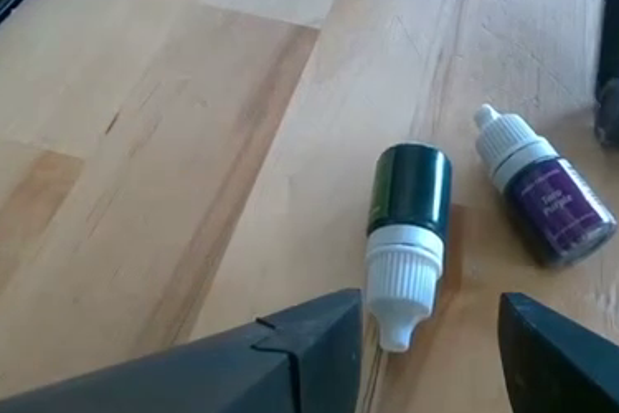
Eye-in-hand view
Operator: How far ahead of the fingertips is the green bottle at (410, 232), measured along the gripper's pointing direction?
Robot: 0.7 in along the approach axis.
